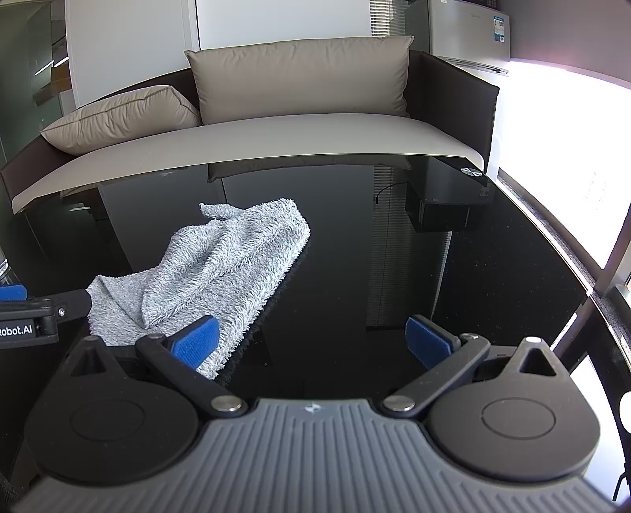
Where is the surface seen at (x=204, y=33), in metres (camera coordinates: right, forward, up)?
(-0.585, 1.164, 1.163)

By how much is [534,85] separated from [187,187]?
1.495 m

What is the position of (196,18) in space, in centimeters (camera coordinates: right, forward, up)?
(-63.1, 111.1, 125.5)

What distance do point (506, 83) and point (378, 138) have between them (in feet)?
3.484

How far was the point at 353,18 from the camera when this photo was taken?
1.102 meters

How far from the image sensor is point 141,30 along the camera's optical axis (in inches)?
43.22

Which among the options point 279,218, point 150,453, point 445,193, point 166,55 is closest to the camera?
point 150,453

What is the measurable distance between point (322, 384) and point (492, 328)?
0.133m

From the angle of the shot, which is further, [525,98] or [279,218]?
[525,98]

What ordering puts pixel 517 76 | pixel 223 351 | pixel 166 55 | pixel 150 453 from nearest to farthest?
pixel 150 453 → pixel 223 351 → pixel 517 76 → pixel 166 55

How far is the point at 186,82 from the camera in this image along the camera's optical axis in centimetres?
114.8

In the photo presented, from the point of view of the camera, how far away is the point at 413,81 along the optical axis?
1.079m

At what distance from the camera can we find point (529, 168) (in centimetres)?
121.4

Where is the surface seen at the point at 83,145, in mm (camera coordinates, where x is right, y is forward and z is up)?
(-1204, 1101, 554)

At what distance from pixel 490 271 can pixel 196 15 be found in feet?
5.722

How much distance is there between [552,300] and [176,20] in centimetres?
185.2

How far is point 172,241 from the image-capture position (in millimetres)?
239

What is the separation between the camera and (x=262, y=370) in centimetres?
17.5

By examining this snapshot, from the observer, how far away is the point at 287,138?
755 mm

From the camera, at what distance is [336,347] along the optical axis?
0.616 feet

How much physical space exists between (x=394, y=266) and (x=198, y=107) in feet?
4.497

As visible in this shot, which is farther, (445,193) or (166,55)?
(166,55)

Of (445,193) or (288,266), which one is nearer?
(288,266)
